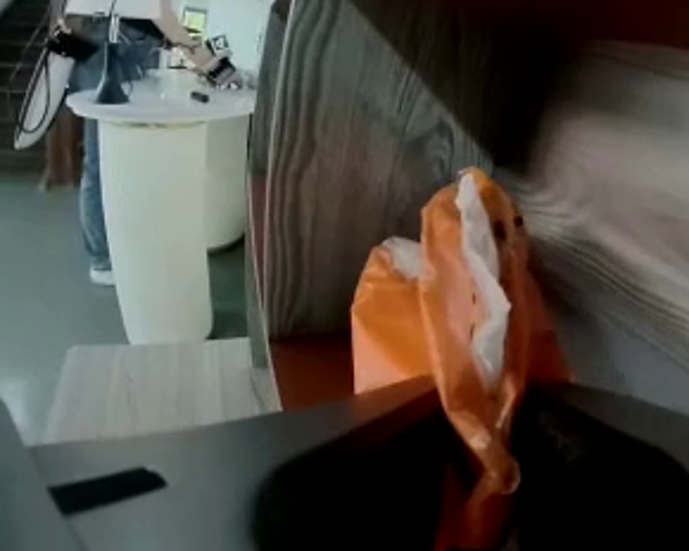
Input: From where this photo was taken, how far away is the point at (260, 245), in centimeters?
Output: 32.5 cm
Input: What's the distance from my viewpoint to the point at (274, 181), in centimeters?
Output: 18.7 cm
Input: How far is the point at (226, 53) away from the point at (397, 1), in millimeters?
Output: 1354 mm
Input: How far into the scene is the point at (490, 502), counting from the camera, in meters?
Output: 0.094 m
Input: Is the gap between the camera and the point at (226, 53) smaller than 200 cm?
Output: Yep
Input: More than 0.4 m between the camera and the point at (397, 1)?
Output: Nope
